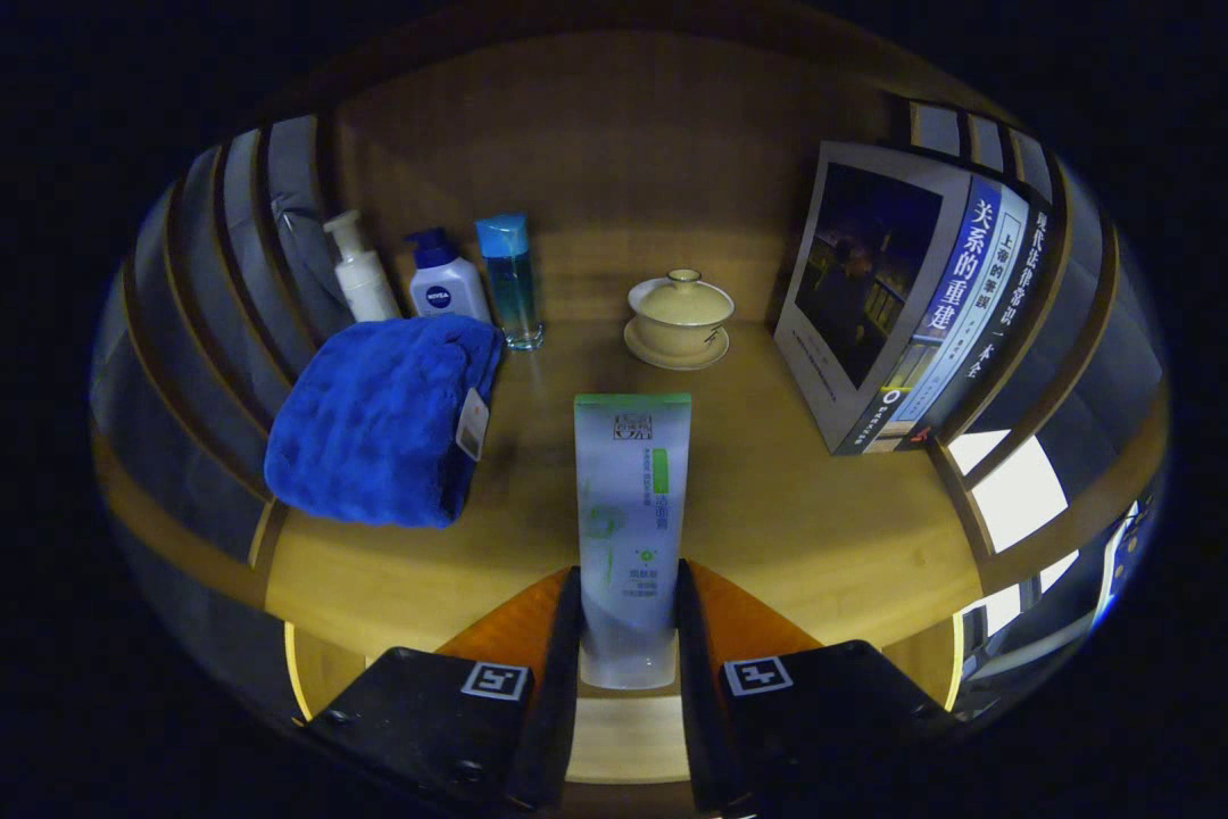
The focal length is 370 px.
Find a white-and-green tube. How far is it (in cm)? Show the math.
Location: (629, 535)
Opposite edges: (579, 542), (680, 542)
Apparent span = 680 - 579 = 101 px
Actual span ≈ 3.4 cm
Depth = focal length * actual span / apparent span = 370 * 3.4 / 101 = 12.5 cm
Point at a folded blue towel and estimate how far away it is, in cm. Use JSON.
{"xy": [381, 421], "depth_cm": 20.3}
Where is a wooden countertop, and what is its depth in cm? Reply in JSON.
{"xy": [801, 513], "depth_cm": 22.4}
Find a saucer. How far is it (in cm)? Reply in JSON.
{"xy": [677, 362], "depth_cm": 30.5}
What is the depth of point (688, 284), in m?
0.272
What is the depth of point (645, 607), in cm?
11.3
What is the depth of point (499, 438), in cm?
26.8
